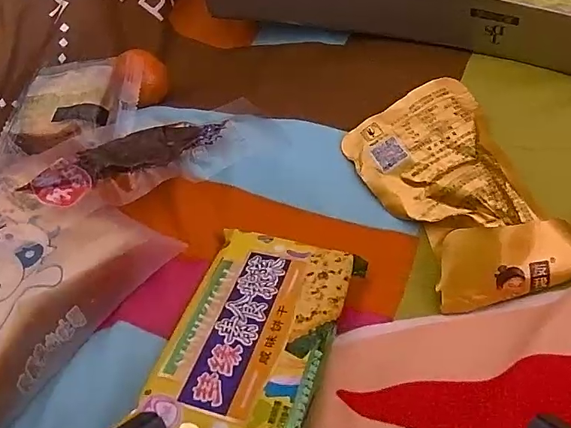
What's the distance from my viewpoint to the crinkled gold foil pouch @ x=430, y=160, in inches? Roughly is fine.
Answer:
Approx. 9 inches.
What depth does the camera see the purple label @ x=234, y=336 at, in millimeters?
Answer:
Approx. 176 millimeters.
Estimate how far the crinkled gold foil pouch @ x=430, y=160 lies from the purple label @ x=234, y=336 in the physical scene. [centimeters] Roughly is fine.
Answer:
Approx. 11 centimeters.
